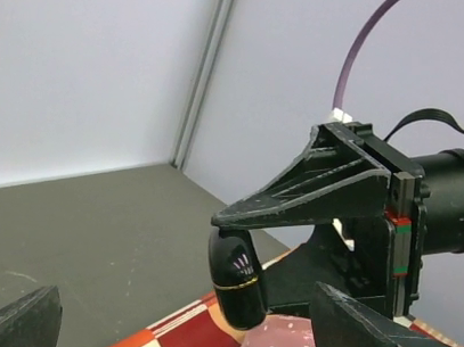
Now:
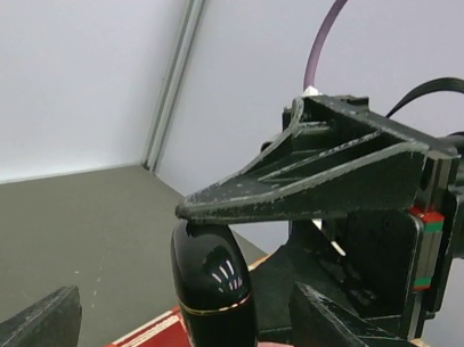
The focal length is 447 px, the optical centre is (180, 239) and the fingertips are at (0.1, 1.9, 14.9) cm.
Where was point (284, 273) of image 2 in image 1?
[299, 264]
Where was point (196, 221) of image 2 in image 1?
[224, 227]
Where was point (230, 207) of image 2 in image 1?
[247, 218]
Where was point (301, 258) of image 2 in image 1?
[315, 253]
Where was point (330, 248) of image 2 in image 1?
[341, 245]
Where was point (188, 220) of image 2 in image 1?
[219, 227]
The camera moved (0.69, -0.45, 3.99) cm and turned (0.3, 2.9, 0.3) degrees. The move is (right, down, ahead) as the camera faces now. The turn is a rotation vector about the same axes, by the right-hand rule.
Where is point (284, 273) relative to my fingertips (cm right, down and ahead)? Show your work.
Match in image 1: (299, 264)
Lens distortion: small
Without the rotation = (299, 264) rotated by (-0.3, -2.9, -0.3) degrees = (275, 265)
Parallax in x = 275 - 284 = -9 px, too small to triangulate
Depth by eye ~ 19.5 cm
Right of the camera = (x - centre x) * depth / focal length = (284 - 180) * 19.5 / 447 = 4.5 cm
Down from the camera = (y - centre y) * depth / focal length = (273 - 239) * 19.5 / 447 = 1.5 cm
From the fingertips = (right, down, depth) - fingertips = (4.5, 1.5, 19.5) - (0.1, 1.9, 14.9) = (4.4, -0.4, 4.6) cm
Is that point where the fingertips would close? no
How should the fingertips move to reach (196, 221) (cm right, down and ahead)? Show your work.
Match in image 1: (224, 227)
Lens distortion: small
Without the rotation = (224, 227) rotated by (-0.3, -2.9, -0.3) degrees = (201, 229)
Parallax in y = 229 - 221 = 8 px, too small to triangulate
Depth by eye ~ 14.6 cm
Right of the camera = (x - centre x) * depth / focal length = (196 - 180) * 14.6 / 447 = 0.5 cm
Down from the camera = (y - centre y) * depth / focal length = (221 - 239) * 14.6 / 447 = -0.6 cm
From the fingertips = (right, down, depth) - fingertips = (0.5, -0.6, 14.6) - (0.1, 1.9, 14.9) = (0.4, -2.5, -0.3) cm
Is that point where the fingertips would close? no
